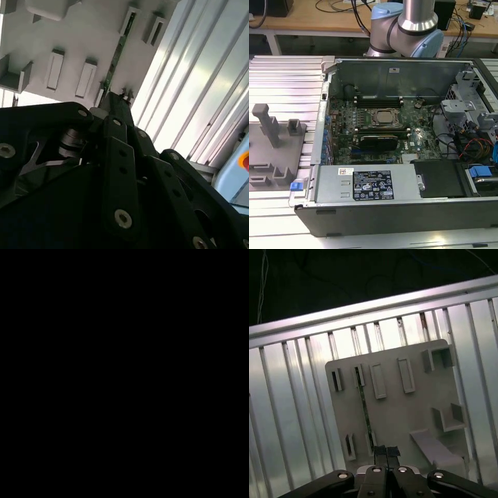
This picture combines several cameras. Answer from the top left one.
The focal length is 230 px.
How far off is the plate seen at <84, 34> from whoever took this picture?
11.8 inches
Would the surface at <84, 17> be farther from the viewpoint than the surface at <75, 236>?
Yes
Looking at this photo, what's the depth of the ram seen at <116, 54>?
12.5 inches
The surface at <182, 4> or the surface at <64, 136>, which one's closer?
The surface at <64, 136>
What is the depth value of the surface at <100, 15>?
11.4 inches
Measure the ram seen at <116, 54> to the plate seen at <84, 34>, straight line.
2.0 inches
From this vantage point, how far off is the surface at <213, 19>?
12.4 inches
